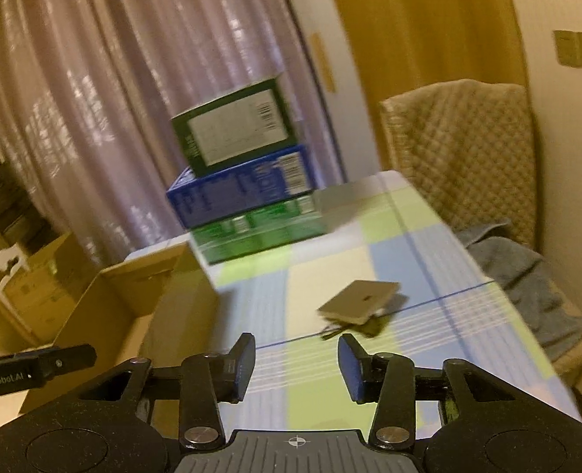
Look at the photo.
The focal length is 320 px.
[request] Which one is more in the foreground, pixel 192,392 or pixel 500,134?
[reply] pixel 192,392
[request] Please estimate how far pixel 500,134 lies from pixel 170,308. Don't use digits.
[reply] eighty-three centimetres
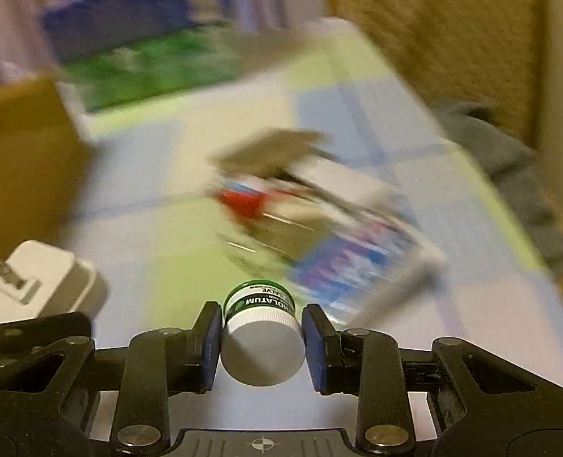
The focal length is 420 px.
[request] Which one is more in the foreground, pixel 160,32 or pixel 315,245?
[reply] pixel 315,245
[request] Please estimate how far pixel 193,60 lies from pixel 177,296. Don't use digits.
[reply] thirty-eight centimetres
